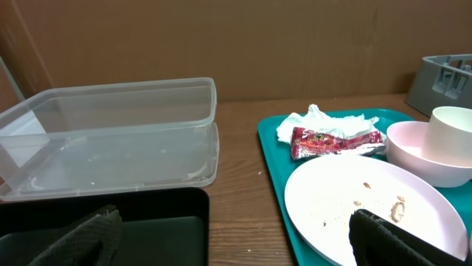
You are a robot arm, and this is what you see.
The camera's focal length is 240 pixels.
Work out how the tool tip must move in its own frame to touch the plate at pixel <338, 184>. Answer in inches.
5.4 right / 5.3 down / 7.6 forward
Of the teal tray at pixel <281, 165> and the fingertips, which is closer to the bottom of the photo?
The fingertips
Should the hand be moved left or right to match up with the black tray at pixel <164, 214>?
left
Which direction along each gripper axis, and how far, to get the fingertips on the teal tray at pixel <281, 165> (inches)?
2.7 right / 5.5 down / 9.8 forward
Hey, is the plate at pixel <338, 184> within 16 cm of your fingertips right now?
No
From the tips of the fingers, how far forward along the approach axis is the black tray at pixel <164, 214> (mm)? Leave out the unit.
154
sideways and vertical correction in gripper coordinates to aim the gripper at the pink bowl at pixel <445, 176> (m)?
0.260 right / 0.106 down
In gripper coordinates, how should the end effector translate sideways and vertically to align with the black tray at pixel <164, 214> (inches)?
3.6 left / 5.9 down
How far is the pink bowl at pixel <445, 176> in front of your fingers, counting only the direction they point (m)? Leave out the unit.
0.174
